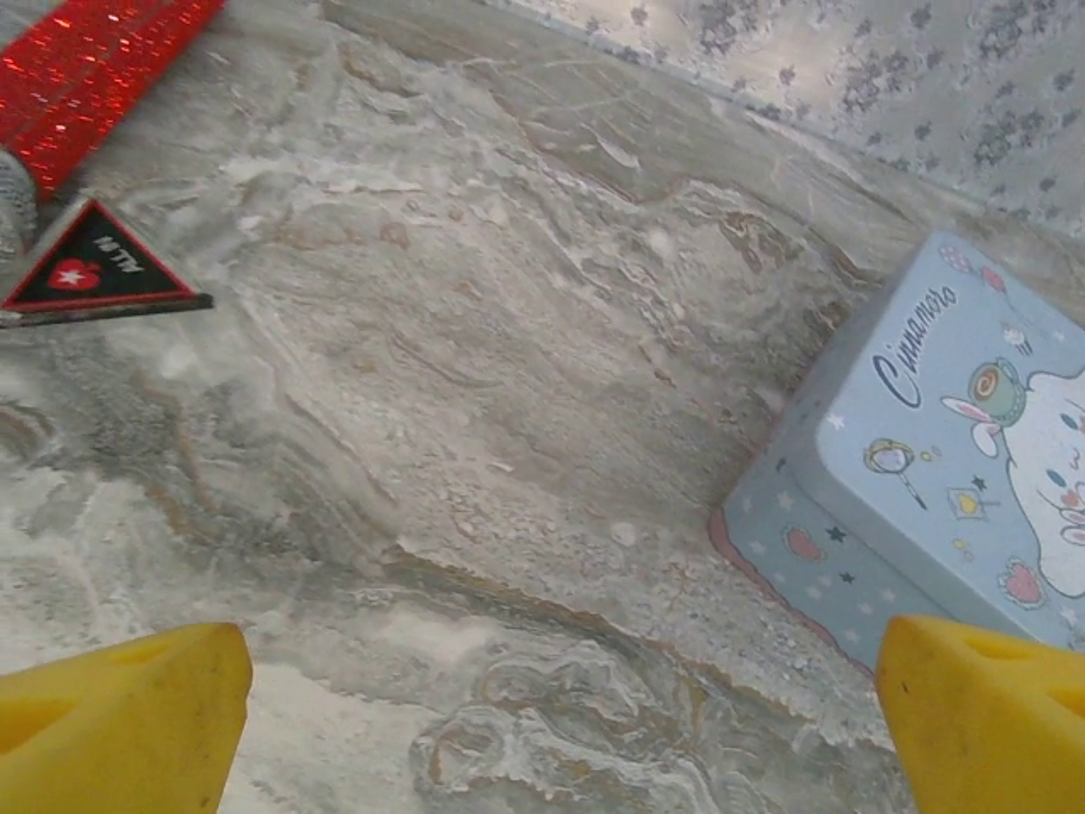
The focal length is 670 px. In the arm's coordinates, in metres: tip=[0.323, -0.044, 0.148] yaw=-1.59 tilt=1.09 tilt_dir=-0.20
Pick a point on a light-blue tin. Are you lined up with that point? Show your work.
Light-blue tin: at (950, 492)
Where the gripper would land if lowered vertically: (418, 770)
Offset right in the picture ≈ 0.155 m
Offset up in the picture ≈ 0.078 m
Picture right, in the arm's axes = (cos(yaw), sin(yaw)) = (cos(-1.59), sin(-1.59)) = (-0.019, -1.000)
Picture up, in the arm's axes = (-sin(yaw), cos(yaw)) = (1.000, -0.019)
Move = offset right · picture right + offset up · picture up = 0.155 · (-0.019, -1.000) + 0.078 · (1.000, -0.019) = (0.075, -0.156) m
Target = tip + move = (0.323, -0.044) + (0.075, -0.156) = (0.398, -0.200) m
Distance to move = √(0.075² + (-0.156)²) = 0.173 m
Lined up (within 0.02 m)? 0.173 ≥ 0.02, so no
